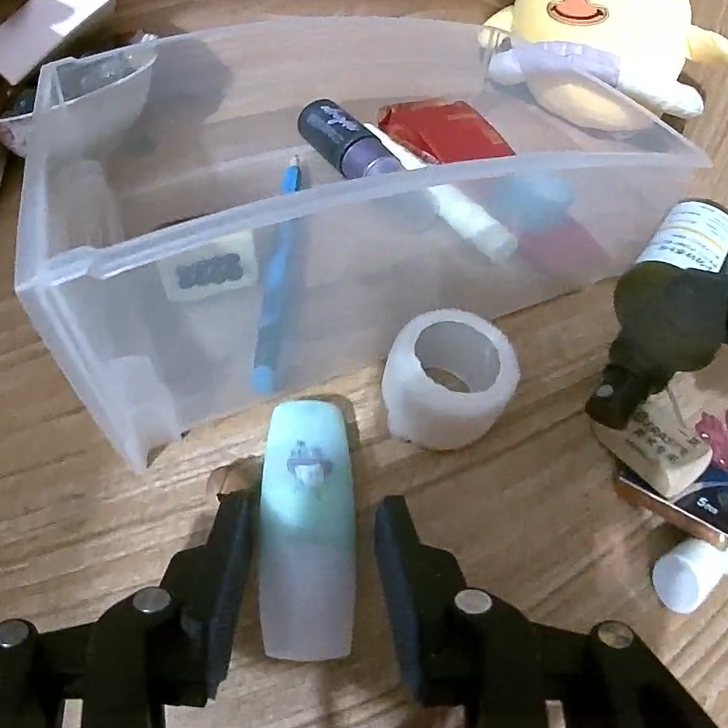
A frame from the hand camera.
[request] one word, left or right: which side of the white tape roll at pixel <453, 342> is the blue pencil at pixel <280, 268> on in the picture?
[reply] left
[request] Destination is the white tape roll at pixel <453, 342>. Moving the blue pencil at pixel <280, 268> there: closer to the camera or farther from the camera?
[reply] farther
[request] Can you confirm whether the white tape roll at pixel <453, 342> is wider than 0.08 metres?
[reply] no
